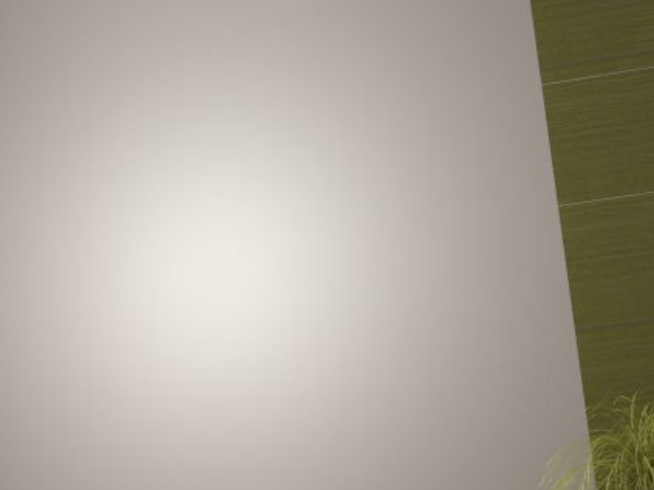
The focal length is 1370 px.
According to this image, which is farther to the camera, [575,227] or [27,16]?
[27,16]

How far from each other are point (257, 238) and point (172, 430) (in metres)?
0.72

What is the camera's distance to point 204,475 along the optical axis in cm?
485

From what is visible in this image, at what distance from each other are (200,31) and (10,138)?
0.82 meters

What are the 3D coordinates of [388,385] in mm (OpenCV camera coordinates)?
(211, 469, 4671)

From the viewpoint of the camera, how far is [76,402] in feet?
16.5

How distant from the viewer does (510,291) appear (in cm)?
456

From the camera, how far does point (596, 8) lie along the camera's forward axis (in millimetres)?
4518

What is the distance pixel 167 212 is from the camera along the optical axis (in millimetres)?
4955

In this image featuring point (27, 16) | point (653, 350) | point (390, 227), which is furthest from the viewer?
point (27, 16)

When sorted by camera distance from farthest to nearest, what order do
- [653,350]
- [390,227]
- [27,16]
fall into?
[27,16] > [390,227] > [653,350]

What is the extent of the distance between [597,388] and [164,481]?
5.02 feet

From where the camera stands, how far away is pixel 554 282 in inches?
178

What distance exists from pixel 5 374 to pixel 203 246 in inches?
33.9

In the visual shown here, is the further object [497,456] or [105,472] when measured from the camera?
[105,472]

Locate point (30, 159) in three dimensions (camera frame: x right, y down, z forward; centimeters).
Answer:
(-107, -32, 513)

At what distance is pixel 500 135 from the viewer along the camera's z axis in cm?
460

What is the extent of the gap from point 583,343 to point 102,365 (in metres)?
1.70

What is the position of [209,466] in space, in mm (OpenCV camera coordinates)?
(-393, 749, 4853)

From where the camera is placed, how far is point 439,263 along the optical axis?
183 inches

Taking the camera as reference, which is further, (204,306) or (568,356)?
(204,306)

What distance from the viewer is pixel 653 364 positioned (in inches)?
173

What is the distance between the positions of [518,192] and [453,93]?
41 cm
